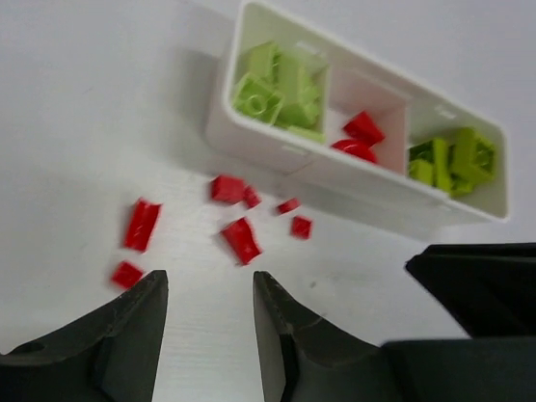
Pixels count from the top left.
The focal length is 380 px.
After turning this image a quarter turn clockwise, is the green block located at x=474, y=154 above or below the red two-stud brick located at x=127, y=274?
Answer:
below
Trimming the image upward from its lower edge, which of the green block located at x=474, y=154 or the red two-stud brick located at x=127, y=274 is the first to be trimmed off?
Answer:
the red two-stud brick
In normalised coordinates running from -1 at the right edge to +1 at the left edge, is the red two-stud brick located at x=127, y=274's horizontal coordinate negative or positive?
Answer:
positive
